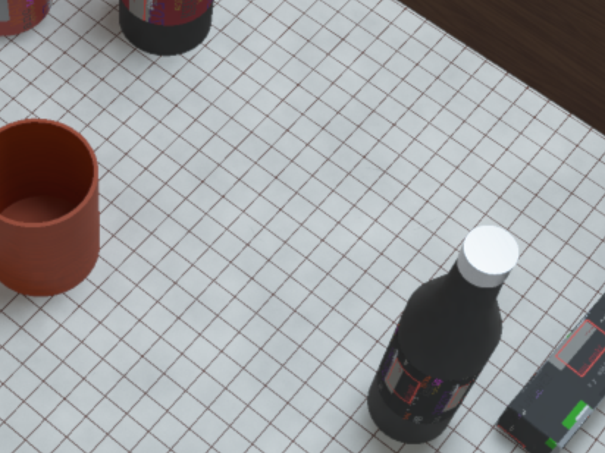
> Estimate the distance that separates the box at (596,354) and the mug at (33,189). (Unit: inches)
16.5
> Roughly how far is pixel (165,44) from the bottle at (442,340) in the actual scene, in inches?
15.0
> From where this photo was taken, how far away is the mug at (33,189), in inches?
38.4
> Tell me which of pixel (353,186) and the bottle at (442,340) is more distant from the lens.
pixel (353,186)
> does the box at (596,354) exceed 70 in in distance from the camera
no
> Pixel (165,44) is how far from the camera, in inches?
41.4
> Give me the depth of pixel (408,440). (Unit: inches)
36.4
